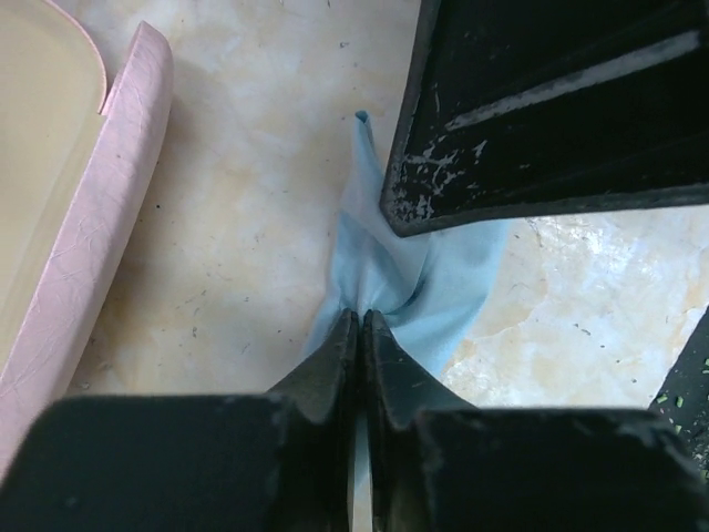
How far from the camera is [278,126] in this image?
6.20 inches

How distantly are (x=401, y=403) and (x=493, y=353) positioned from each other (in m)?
0.086

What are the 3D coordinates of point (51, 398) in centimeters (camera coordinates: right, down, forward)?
(-8.1, 3.5, 11.3)

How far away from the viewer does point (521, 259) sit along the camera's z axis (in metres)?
0.151

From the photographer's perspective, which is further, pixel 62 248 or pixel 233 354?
pixel 233 354

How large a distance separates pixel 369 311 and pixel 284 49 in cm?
10.1

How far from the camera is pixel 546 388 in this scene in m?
0.149

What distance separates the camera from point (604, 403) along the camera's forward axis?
1.32 inches

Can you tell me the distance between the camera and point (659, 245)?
0.486 ft

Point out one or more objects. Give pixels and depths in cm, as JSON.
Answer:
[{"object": "small light blue cloth", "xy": [427, 276], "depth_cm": 14.6}]

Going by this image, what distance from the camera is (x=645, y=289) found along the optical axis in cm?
14.8

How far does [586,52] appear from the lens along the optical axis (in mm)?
69

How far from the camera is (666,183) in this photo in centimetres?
6.9

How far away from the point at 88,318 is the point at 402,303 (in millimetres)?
93

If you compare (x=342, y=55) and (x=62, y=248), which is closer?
(x=62, y=248)

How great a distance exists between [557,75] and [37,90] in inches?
7.23

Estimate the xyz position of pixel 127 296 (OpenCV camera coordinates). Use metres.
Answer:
(-0.086, 0.011, 0.159)

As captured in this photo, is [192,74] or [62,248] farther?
[192,74]
